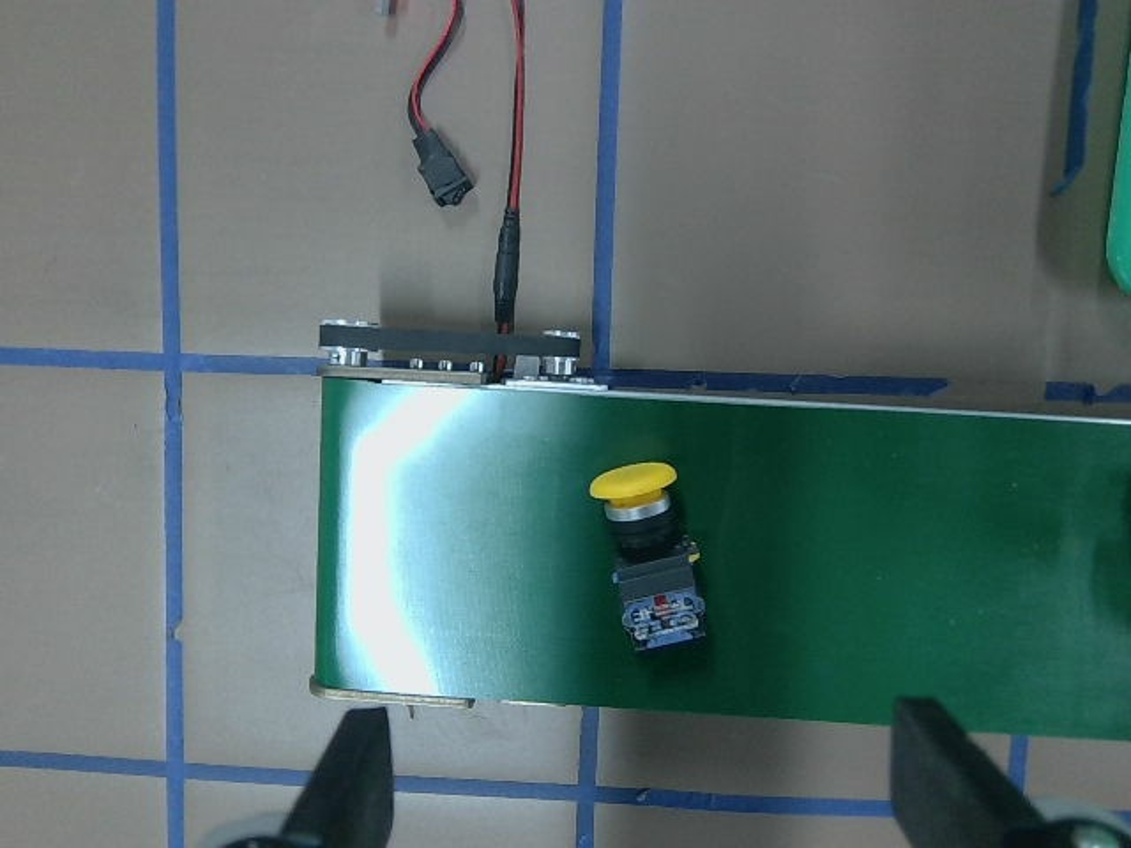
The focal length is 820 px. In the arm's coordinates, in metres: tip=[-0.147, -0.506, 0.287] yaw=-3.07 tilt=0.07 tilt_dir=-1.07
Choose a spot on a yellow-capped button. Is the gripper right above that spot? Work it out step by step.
Yellow-capped button: pixel (638, 484)
Going straight down, the gripper lands at: (616, 532)
Offset right in the picture ≈ 0.011 m
Offset up in the picture ≈ 0.021 m
Picture right, in the arm's axes = (cos(yaw), sin(yaw)) = (cos(-3.07), sin(-3.07)) = (-0.997, -0.072)
Picture up, in the arm's axes = (-sin(yaw), cos(yaw)) = (0.072, -0.997)
Move = offset right × picture right + offset up × picture up = 0.011 × (-0.997, -0.072) + 0.021 × (0.072, -0.997) = (-0.009, -0.022) m
New position = tip + move = (-0.147, -0.506) + (-0.009, -0.022) = (-0.156, -0.528) m
Length of the move = √((-0.009)² + (-0.022)²) = 0.024 m
Lined up (within 0.02 m)? 0.024 ≥ 0.02, so no
